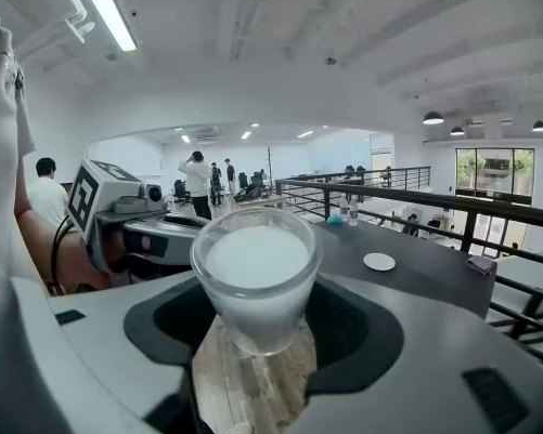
Which one is closer up, the dish at (380, 263) or the point at (180, 188)?
the dish at (380, 263)

What is the Euclidean distance between the point at (180, 188) and the dish at (380, 263) (centimeters)?
730 centimetres

How far do you reckon the point at (165, 150) is from the point at (302, 171) (centimeters)?
612 centimetres

